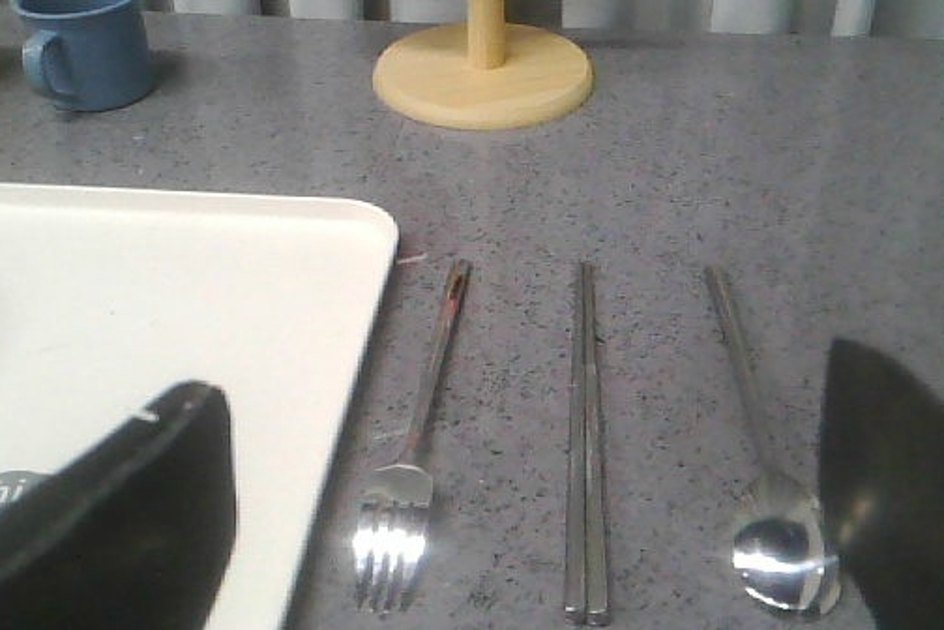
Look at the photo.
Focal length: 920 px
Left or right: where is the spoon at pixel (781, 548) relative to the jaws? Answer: right
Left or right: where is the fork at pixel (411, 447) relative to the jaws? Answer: left
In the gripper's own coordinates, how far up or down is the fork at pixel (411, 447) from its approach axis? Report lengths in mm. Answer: 146 millimetres down
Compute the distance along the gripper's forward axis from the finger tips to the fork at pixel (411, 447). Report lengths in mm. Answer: 198 millimetres
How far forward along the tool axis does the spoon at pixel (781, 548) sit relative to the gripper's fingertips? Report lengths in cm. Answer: 16.0 centimetres
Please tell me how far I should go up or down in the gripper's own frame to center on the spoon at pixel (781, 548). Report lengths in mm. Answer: 158 millimetres down
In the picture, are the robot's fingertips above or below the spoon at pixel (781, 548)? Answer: above
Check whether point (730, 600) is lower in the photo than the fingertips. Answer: yes
